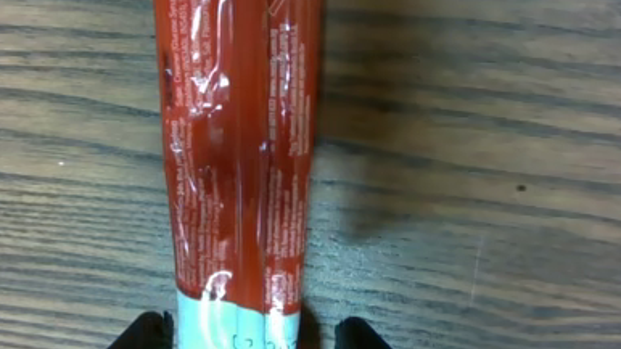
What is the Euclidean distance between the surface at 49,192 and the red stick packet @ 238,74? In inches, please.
2.3
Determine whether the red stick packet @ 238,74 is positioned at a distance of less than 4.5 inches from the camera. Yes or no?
yes
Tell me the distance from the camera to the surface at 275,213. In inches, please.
3.8
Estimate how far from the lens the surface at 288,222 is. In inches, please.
3.9
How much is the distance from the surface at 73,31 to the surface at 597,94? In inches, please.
3.9
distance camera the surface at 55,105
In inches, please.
4.1
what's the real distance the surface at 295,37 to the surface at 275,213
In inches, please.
1.3
